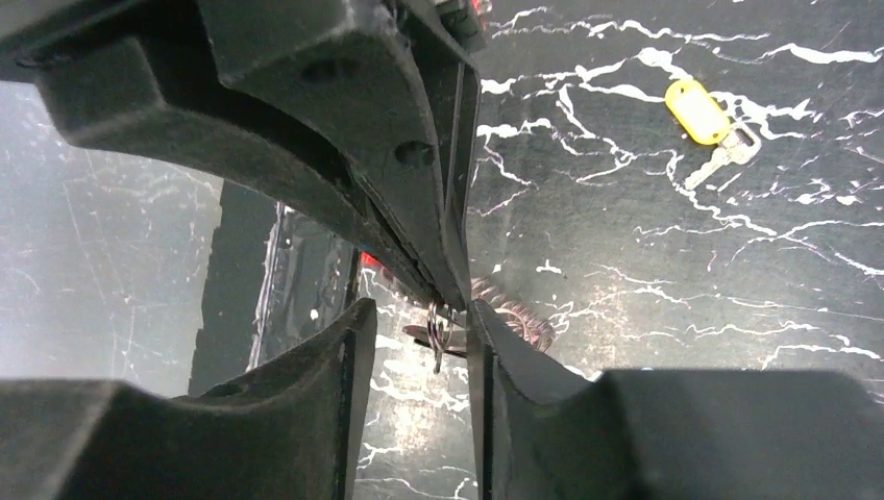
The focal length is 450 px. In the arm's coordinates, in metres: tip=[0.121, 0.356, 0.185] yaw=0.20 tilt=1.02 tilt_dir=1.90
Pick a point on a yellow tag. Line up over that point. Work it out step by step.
Yellow tag: pixel (704, 120)
Going straight down, the gripper lands at: (418, 308)
Error right in the picture ≈ 0.150 m
Error up in the picture ≈ 0.121 m
Picture right, in the arm's axes = (cos(yaw), sin(yaw)) = (cos(0.20), sin(0.20)) = (0.980, 0.199)
Picture up, in the arm's axes = (-sin(yaw), cos(yaw)) = (-0.199, 0.980)
Move = error right × picture right + error up × picture up = 0.150 × (0.980, 0.199) + 0.121 × (-0.199, 0.980) = (0.123, 0.148) m
Target = tip + move = (0.121, 0.356) + (0.123, 0.148) = (0.244, 0.504) m
Length of the move = √(0.123² + 0.148²) = 0.192 m
Lined up before the move (within 0.02 m)? 0.192 ≥ 0.02, so no
